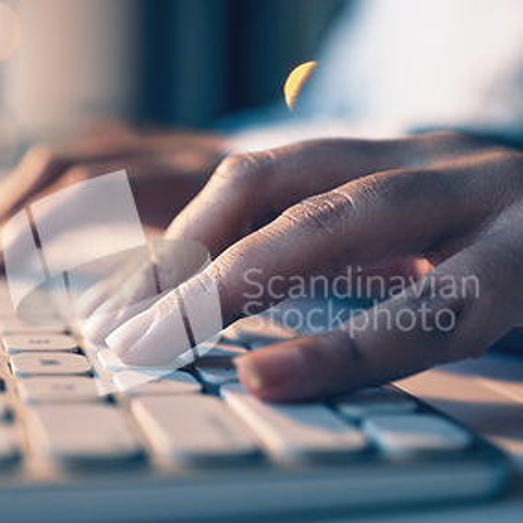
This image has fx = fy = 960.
The depth of the keyboard key at (x=295, y=428) is 147 mm.
